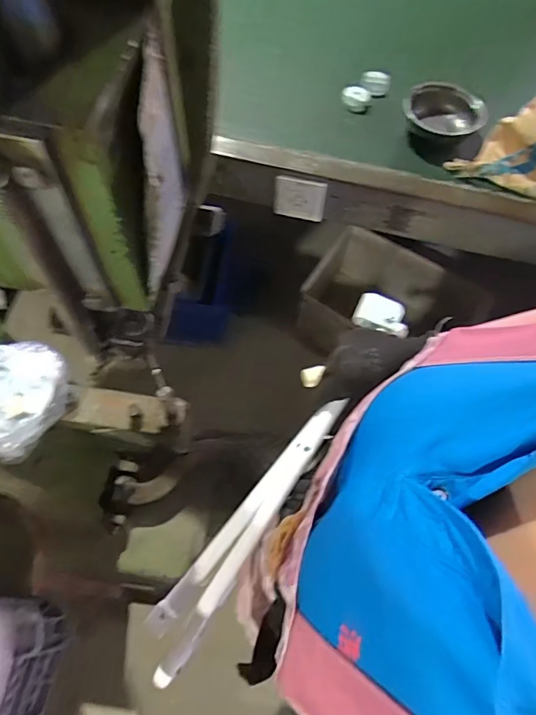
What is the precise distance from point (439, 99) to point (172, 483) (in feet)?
3.594

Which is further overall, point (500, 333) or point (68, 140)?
point (500, 333)

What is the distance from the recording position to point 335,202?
874 millimetres

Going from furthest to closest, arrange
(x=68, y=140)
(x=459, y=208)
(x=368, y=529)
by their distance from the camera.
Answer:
1. (x=459, y=208)
2. (x=368, y=529)
3. (x=68, y=140)

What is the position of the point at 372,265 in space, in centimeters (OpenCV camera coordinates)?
(37.2, -32.6, 168.8)

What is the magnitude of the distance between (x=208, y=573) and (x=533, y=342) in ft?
1.071

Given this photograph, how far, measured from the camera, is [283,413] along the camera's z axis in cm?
185.9

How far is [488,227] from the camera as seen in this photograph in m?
0.838

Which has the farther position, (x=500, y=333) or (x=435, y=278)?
(x=435, y=278)

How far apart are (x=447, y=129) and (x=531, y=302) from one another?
850 mm

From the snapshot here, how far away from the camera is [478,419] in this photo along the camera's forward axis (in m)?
0.254

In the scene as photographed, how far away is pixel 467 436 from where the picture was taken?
0.818 ft

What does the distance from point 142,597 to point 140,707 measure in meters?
0.252

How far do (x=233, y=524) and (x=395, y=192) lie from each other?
649mm

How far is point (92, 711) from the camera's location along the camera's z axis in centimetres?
116.7

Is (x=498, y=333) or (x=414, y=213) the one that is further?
(x=414, y=213)

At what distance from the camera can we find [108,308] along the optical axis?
267 millimetres

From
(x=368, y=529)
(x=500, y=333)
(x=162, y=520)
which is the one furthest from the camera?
(x=162, y=520)

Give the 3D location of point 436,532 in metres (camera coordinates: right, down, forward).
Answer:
(0.076, 0.079, 0.215)

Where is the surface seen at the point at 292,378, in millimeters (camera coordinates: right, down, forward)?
(91, 77, 1782)

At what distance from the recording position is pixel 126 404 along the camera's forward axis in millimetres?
581

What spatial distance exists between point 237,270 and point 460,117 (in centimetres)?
112.7

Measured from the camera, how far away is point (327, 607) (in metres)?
0.238
